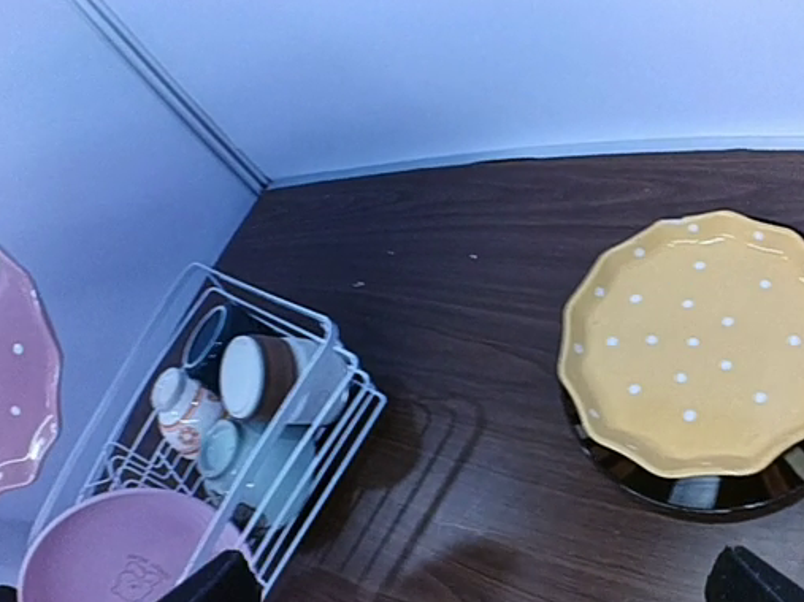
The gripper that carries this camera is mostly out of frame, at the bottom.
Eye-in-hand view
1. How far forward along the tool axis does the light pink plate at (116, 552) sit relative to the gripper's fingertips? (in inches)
The light pink plate at (116, 552): 5.7in.
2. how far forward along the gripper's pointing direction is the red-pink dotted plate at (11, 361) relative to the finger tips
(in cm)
Estimated 15.5cm.
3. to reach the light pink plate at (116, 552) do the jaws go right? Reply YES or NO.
NO
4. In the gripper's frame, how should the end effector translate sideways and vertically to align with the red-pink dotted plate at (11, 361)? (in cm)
In the end effector's frame, pointing the fingers straight at the red-pink dotted plate at (11, 361) calls for a shift of 30.0cm left and 4.9cm down.
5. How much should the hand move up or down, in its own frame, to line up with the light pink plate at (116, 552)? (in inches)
In the end effector's frame, the vertical correction needed to align with the light pink plate at (116, 552) is 8.0in down.
